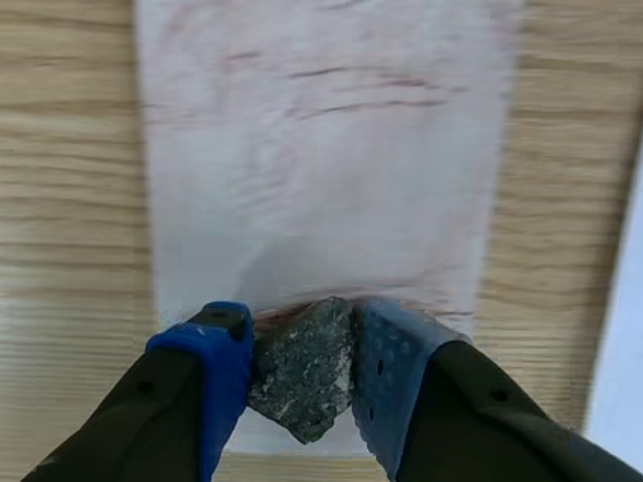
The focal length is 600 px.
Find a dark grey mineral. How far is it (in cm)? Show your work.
Location: (302, 358)
Opposite edges: (251, 368), (350, 371)
Apparent size = √((350 − 251)² + (371 − 368)²) = 99 px
Real size ≈ 2.1 cm
Depth = focal length × real size / apparent size = 600 × 2.1 / 99 = 12.7 cm
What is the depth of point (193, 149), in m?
0.10
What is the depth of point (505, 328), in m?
0.13
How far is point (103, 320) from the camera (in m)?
0.13
